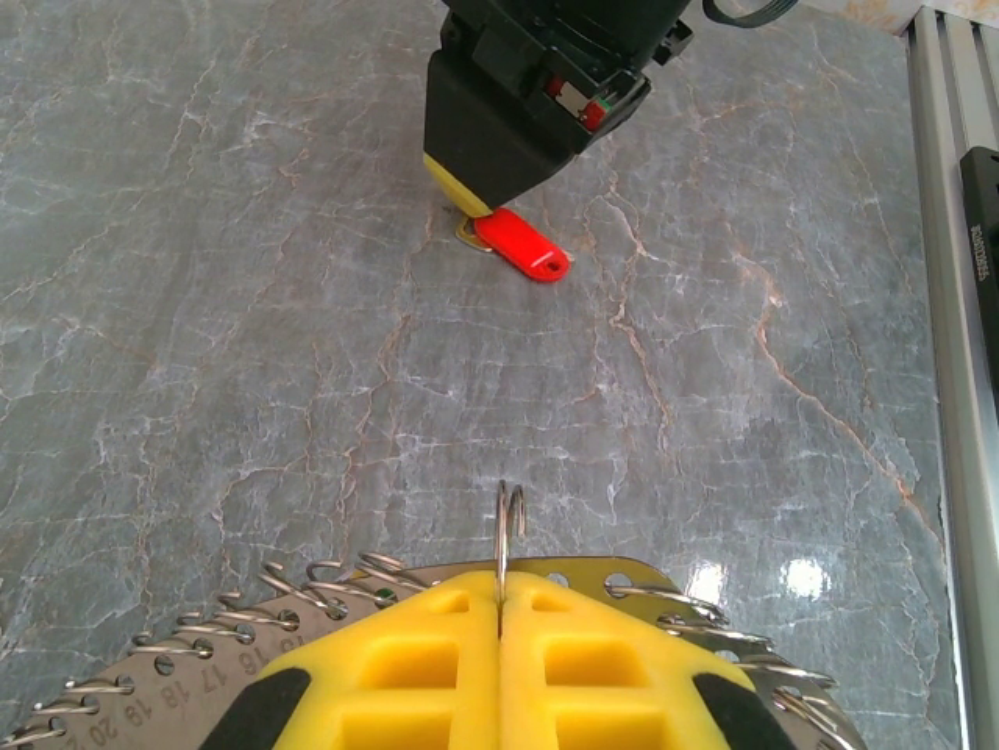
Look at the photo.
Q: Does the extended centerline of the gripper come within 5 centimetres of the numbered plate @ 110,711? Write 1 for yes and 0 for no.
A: 0
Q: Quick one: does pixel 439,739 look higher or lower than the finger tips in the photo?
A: In the photo, pixel 439,739 appears lower than the finger tips.
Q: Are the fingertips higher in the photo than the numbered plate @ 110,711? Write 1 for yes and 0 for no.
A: 1.
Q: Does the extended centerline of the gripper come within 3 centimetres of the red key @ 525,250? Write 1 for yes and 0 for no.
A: 1
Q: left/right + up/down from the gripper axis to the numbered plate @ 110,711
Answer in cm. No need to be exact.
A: Move 8 centimetres to the left and 4 centimetres down.
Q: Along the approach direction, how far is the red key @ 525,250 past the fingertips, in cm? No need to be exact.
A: Around 19 centimetres to go.
